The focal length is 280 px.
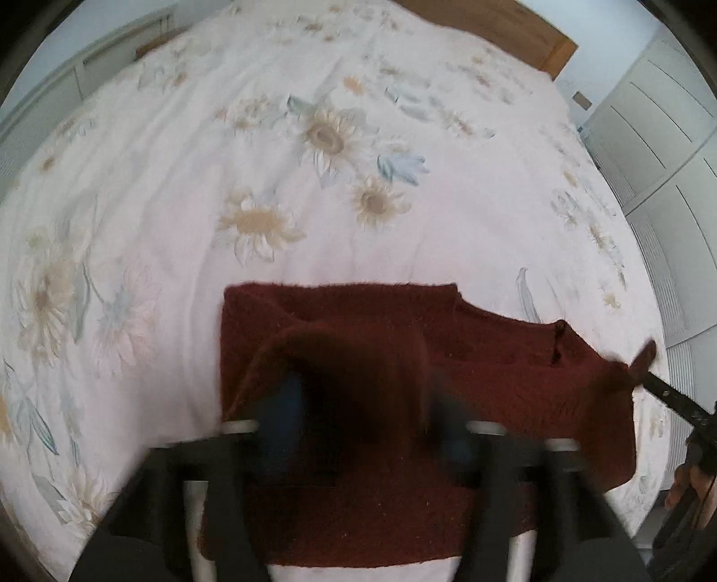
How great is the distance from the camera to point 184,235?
0.198m

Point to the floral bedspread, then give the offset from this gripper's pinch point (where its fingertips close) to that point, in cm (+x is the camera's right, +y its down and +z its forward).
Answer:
(313, 178), offset (-4.8, -16.0, 12.7)

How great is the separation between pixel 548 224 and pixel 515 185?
0.084 metres

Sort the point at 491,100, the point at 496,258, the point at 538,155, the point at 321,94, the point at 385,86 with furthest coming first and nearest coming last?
the point at 491,100 > the point at 538,155 > the point at 385,86 > the point at 321,94 > the point at 496,258

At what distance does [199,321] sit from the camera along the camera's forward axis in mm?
179

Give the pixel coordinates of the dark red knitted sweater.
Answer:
[471, 358]

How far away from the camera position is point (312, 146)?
27.8cm

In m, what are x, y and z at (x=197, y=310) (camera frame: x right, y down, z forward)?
(-0.122, 0.006, 0.182)

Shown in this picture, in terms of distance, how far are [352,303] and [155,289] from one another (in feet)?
0.526

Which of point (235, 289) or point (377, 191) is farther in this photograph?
point (377, 191)

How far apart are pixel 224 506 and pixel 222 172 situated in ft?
0.924

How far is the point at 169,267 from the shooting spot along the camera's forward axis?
7.28 inches

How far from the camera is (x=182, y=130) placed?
24.3 centimetres

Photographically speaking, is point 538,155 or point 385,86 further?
point 538,155

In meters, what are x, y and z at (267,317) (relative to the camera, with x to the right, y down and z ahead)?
(-0.056, 0.009, 0.160)

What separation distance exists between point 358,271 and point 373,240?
0.037m

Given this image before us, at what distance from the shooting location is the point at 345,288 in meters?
0.207

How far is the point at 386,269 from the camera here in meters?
0.237

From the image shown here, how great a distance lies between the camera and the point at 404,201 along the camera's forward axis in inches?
10.90
